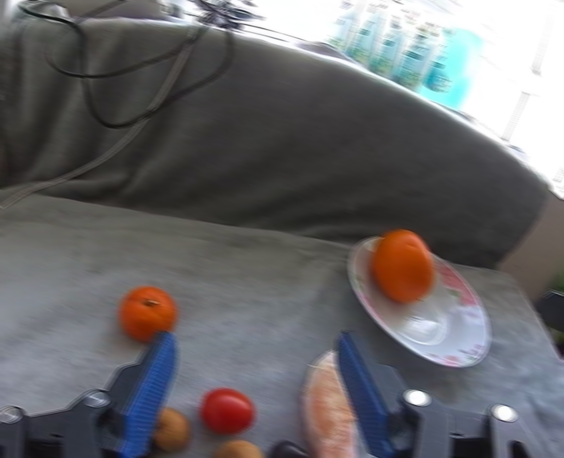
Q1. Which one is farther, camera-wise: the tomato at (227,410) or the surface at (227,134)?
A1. the surface at (227,134)

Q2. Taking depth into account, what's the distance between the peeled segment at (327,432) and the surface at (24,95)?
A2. roughly 41.3 centimetres

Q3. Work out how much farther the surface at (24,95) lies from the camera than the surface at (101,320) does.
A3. roughly 3.0 centimetres

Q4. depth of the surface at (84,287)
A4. roughly 21.4 centimetres

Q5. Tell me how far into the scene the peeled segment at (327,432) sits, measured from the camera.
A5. roughly 16.9 centimetres

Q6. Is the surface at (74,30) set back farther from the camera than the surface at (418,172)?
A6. no

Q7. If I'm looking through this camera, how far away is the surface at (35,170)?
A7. roughly 28.9 centimetres

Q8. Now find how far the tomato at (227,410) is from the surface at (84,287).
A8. roughly 15.0 centimetres

